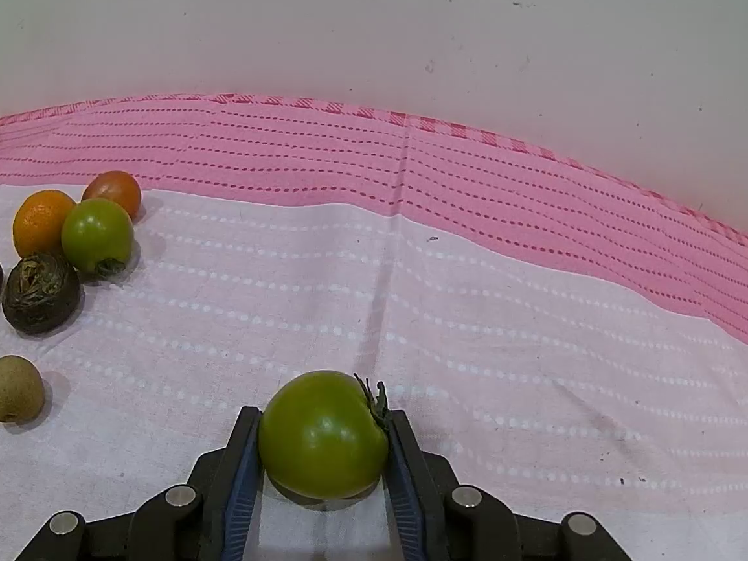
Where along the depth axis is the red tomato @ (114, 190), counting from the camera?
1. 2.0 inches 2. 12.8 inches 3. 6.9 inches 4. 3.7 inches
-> 3
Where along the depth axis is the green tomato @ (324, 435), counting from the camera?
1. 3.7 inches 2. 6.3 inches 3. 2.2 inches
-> 1
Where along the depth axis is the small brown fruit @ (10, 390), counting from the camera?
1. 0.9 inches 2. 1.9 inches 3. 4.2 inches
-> 3
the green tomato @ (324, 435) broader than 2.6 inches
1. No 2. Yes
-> 1
